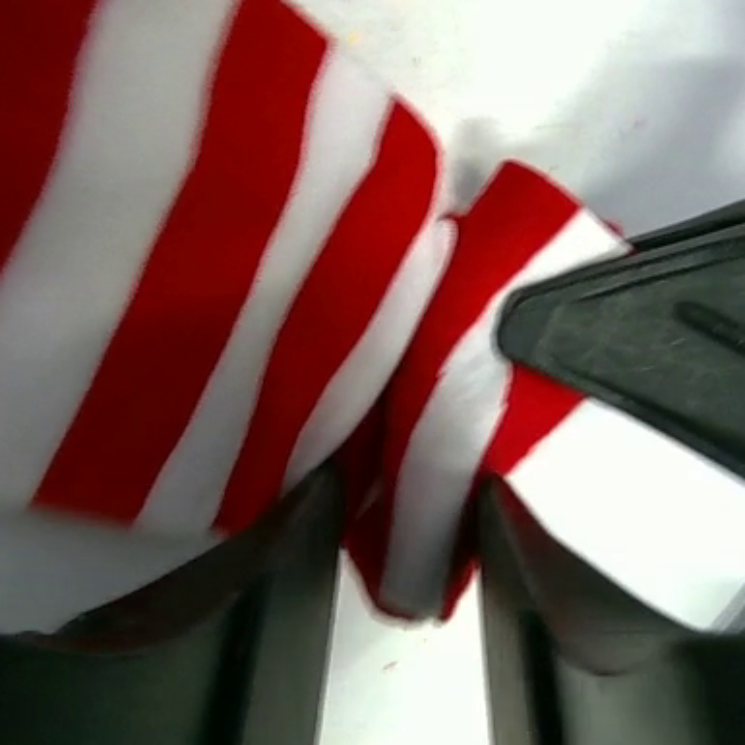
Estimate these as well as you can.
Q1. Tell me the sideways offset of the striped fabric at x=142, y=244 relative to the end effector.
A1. Just about 38 mm left.

